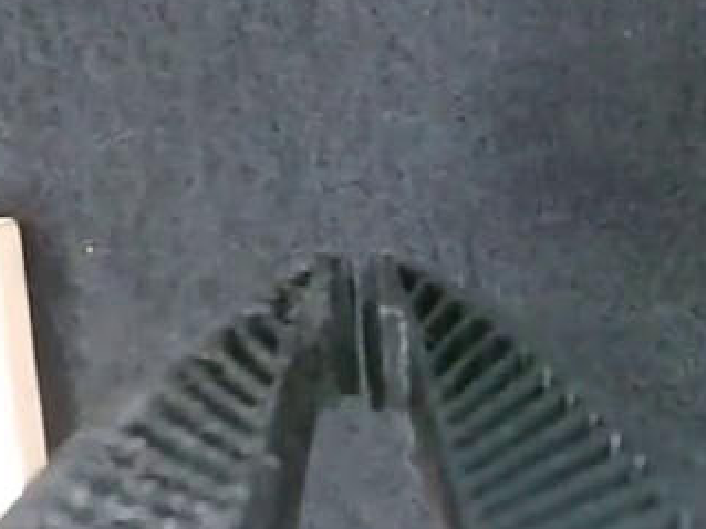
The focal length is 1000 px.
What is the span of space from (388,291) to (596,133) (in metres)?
0.050

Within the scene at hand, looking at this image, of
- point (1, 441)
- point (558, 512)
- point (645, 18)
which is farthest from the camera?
point (1, 441)

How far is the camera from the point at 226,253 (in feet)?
0.537

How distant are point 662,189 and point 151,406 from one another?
88 mm

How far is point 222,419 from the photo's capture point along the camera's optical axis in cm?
10.0

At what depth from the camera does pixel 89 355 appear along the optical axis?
17.0 cm

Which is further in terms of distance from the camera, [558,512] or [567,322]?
[567,322]

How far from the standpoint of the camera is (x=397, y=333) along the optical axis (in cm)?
11.8

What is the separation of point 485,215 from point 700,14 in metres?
0.045

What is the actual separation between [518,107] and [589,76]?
0.012m

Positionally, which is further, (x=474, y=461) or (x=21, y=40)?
(x=21, y=40)

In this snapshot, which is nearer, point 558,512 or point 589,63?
point 558,512

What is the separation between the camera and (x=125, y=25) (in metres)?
0.159

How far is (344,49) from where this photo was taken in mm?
155

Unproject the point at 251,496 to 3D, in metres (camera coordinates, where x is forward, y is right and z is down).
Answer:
(0.092, -0.009, 0.020)

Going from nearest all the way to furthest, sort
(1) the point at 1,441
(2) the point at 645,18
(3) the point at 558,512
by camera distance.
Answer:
(3) the point at 558,512 < (2) the point at 645,18 < (1) the point at 1,441

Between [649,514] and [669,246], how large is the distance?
0.247 ft

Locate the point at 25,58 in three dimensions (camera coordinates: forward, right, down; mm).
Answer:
(162, -52, -33)

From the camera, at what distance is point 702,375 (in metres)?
0.157

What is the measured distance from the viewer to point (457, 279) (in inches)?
6.27

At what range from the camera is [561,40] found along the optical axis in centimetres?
15.0

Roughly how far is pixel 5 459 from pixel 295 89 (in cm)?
7.6

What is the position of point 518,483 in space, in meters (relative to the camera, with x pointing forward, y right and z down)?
(0.092, 0.015, 0.019)
